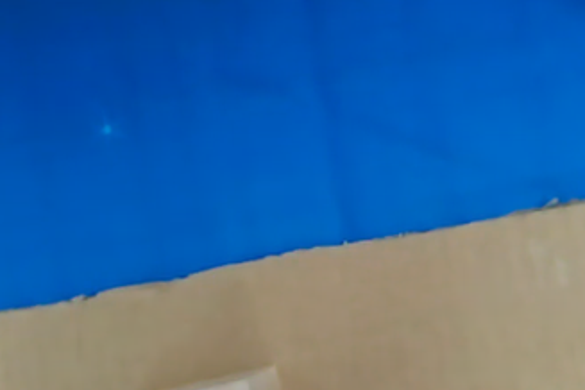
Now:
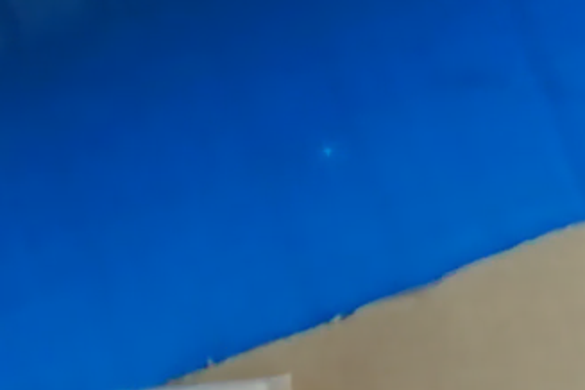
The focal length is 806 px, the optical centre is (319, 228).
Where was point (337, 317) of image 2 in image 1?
[79, 297]
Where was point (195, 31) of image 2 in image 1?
out of view
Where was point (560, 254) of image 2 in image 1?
[302, 273]
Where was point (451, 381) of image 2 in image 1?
[174, 377]
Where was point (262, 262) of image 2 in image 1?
[20, 230]
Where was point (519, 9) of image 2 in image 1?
[313, 25]
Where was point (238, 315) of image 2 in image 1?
out of view
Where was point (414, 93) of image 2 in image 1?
[196, 91]
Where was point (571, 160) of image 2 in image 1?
[332, 183]
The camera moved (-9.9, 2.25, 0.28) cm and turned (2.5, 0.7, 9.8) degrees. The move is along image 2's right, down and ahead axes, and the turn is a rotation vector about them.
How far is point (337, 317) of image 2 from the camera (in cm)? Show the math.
Same point in image 1: (79, 297)
Lens distortion: small
With the camera's turn undone = (79, 297) rotated by (-2.5, -0.7, -9.8) degrees = (85, 374)
Disparity in x = 85 - 337 = -252 px
Pixels from centre = 85 - 319 = -234 px
Depth = (focal length * move right - pixels from centre * move ahead) / disparity = (806 * (-9.9) - (-234) * 0.28) / (-252) = (-7979.4 - (-65.52)) / (-252) = -7913.88 / (-252) = 31.4 cm
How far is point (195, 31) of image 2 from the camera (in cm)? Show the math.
Same point in image 1: out of view, so can't triangulate
Estimated depth ≈ 33.5 cm
